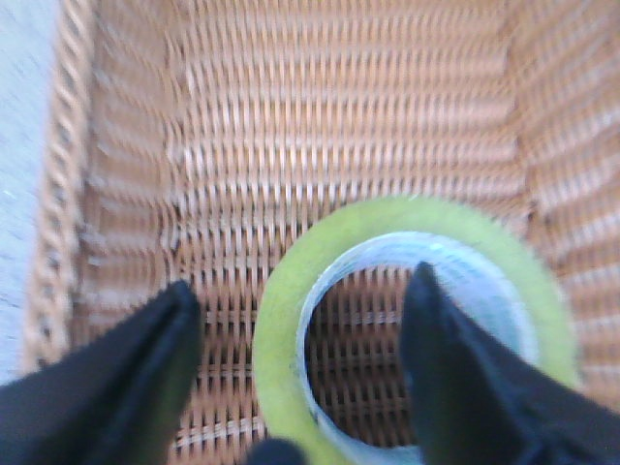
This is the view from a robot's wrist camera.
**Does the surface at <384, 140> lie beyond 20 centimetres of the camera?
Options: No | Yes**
Yes

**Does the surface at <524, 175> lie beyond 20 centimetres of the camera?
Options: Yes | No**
Yes

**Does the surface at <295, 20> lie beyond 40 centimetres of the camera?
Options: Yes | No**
No

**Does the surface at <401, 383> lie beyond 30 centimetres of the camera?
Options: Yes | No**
No

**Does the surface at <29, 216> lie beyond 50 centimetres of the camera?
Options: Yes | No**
No

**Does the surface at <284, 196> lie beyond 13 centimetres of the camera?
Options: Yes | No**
Yes

